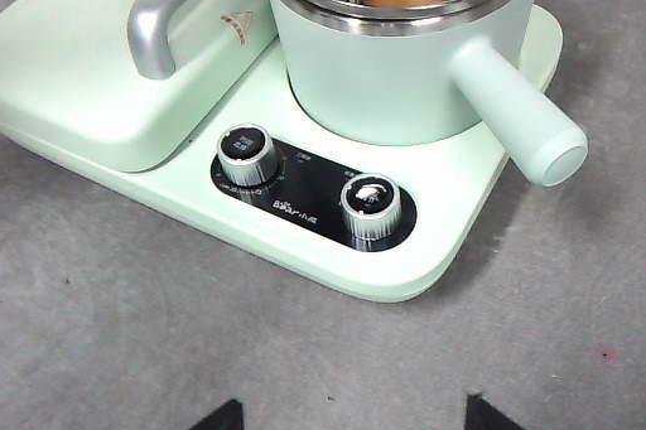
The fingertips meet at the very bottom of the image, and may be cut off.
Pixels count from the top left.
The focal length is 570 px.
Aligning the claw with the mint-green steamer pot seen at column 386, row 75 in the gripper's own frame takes 19mm right and 64mm up.
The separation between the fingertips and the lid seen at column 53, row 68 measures 348mm.
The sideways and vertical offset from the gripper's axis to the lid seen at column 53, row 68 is 189mm left and 66mm up.
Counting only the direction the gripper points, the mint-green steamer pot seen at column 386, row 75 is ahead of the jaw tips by 221mm.
